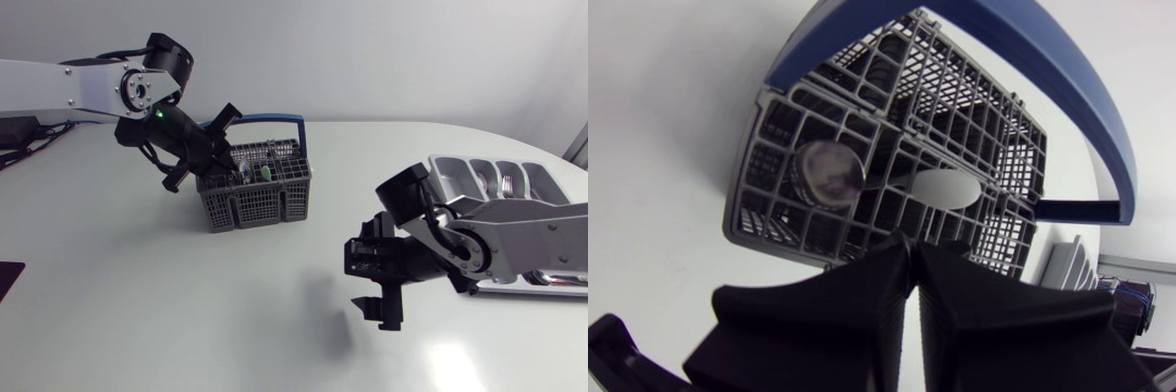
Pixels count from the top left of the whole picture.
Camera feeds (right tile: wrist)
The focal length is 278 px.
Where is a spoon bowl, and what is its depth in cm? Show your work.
Pixel: (943, 187)
Opposite edges: (911, 190), (982, 190)
Size in the image = 982 - 911 = 71 px
True size ≈ 3.5 cm
Depth = focal length × true size / size in the image = 278 × 3.5 / 71 = 13.7 cm
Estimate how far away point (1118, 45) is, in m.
0.376
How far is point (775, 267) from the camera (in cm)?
20.6
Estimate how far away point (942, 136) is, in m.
0.155
